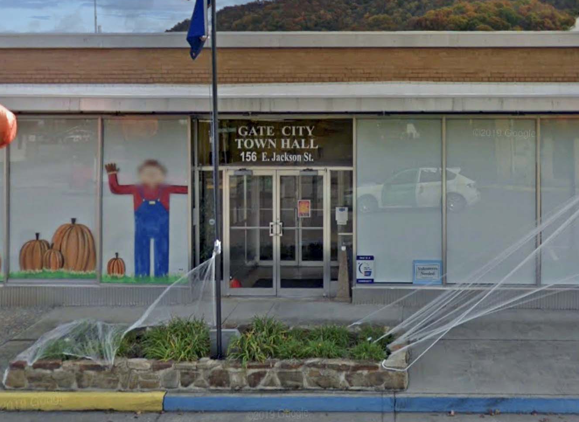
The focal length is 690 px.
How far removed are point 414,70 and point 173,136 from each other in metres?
4.18

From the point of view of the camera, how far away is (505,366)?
27.6ft

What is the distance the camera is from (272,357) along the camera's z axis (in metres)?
7.78

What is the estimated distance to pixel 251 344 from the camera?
7845 mm

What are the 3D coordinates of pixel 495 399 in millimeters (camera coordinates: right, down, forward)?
(2166, 1975, 7429)

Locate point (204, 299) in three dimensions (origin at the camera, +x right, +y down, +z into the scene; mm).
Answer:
(-1442, 1504, 11677)

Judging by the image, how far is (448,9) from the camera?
3993cm

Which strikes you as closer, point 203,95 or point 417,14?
point 203,95

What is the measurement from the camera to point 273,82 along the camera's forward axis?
37.0ft

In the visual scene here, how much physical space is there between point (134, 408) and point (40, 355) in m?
1.32

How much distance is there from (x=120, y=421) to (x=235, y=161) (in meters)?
5.70

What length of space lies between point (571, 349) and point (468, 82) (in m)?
4.48

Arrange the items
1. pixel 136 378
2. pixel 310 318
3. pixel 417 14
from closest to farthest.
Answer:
pixel 136 378, pixel 310 318, pixel 417 14

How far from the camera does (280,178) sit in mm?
11959

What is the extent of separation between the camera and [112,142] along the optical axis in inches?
453

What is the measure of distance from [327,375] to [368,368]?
45 cm

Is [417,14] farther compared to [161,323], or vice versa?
[417,14]

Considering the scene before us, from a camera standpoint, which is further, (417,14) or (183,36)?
(417,14)

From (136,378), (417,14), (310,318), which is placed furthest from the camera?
(417,14)

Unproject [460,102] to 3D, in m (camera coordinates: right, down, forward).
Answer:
(2.58, -1.64, 10.36)

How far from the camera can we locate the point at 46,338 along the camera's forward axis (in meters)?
8.24

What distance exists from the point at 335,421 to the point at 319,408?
1.06 feet

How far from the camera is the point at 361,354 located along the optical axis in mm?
7765
